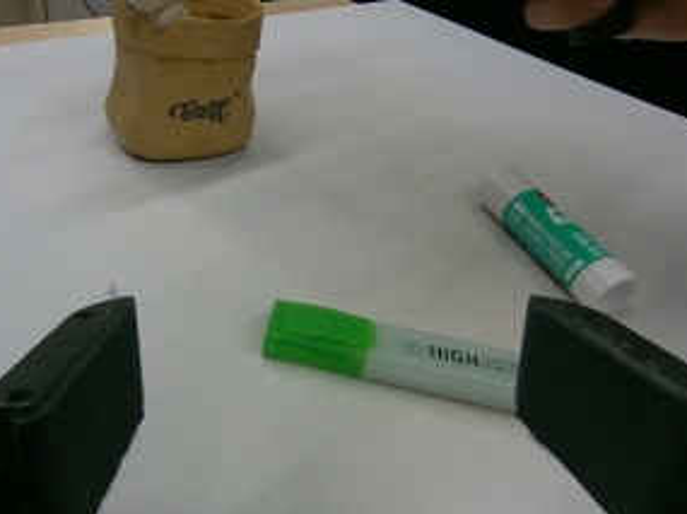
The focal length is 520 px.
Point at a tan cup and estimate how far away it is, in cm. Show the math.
Pixel: (181, 92)
Edge pixels: (114, 79), (251, 79)
Apparent size = 251 - 114 = 137 px
Physical size ≈ 7.2 cm
Depth = focal length · physical size / apparent size = 520 · 7.2 / 137 = 27.3 cm
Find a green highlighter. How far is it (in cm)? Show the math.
Pixel: (319, 336)
Edge pixels: (387, 382), (400, 328)
Apparent size = √((400 - 387)² + (382 - 328)²) = 56 px
Physical size ≈ 2.2 cm
Depth = focal length · physical size / apparent size = 520 · 2.2 / 56 = 20.4 cm
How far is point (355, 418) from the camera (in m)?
0.188
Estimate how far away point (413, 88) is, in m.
0.433
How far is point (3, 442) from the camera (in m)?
0.064
